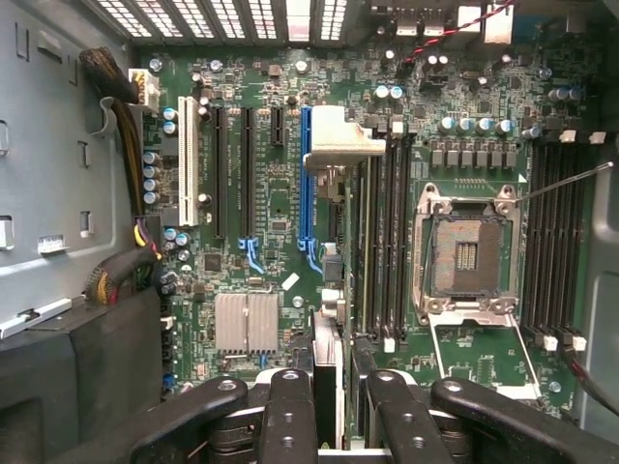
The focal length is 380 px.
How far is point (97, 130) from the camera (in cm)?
22.1
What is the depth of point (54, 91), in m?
0.18
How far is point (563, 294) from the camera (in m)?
0.28
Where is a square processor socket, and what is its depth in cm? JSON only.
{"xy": [467, 244], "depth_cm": 27.2}
